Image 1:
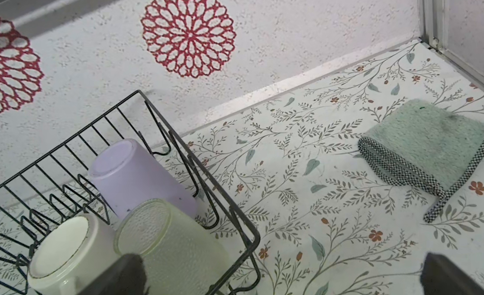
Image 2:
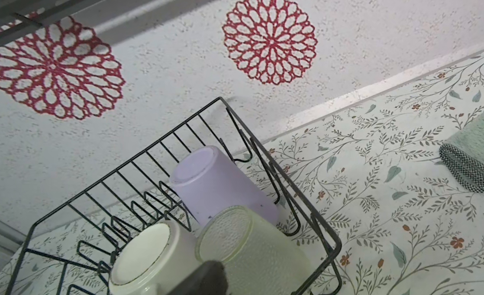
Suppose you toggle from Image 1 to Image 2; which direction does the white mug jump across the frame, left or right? Right.
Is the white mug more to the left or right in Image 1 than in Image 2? Left.
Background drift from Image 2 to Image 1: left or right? Left.
